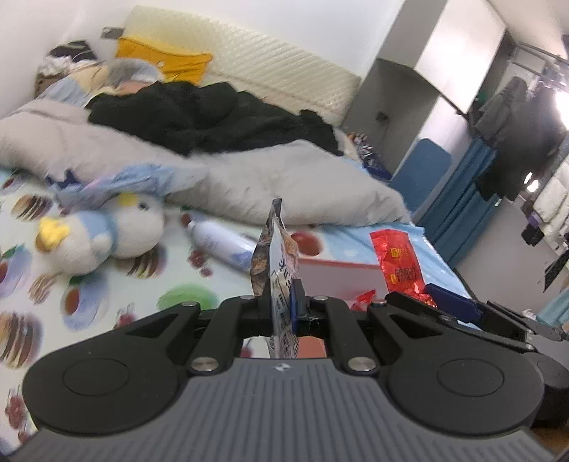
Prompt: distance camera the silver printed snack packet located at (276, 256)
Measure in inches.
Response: About 5.0 inches

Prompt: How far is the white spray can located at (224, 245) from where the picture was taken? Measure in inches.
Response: About 20.3 inches

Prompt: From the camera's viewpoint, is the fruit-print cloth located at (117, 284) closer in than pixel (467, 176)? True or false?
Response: True

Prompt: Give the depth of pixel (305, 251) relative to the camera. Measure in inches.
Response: About 26.6 inches

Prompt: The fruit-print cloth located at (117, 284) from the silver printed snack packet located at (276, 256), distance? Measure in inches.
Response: About 15.2 inches

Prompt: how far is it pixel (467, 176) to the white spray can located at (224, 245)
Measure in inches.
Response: About 98.5 inches

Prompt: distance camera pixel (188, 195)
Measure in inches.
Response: About 23.2 inches

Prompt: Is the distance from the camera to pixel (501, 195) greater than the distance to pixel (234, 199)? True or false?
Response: True

